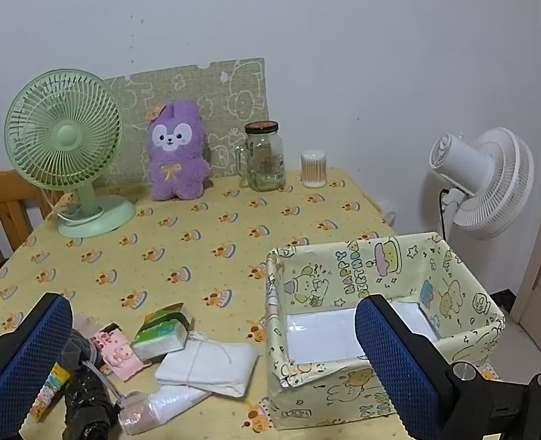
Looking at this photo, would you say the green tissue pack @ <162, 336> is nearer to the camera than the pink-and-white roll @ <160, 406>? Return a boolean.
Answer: False
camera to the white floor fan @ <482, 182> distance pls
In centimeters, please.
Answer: 72.1 cm
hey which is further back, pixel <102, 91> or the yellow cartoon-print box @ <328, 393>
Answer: Pixel <102, 91>
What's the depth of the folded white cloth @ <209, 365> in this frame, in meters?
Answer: 0.297 m
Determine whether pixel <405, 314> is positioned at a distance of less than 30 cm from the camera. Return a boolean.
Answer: False
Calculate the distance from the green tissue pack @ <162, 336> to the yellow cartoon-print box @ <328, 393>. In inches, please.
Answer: 6.9 in
